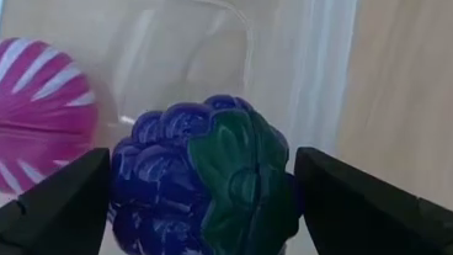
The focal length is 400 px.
If the gripper's shell got scuffed by the tupperware @ [314, 21], which side, right or left in the camera's view, would the scuff least likely be on? Left.
To narrow the gap between the magenta fruit @ [17, 117] and the dark blue-purple fruit @ [202, 195] by nudging only the dark blue-purple fruit @ [202, 195], which side of the dark blue-purple fruit @ [202, 195] do you touch, right or left, in the camera's view? Right.
If I poke the left side of the dark blue-purple fruit @ [202, 195], as seen in the image, does it move closer to the tupperware @ [314, 21]? Yes.
If the magenta fruit @ [17, 117] were picked up and set down right beside the dark blue-purple fruit @ [202, 195], would it have moved mostly away from the camera or toward the camera? Toward the camera.
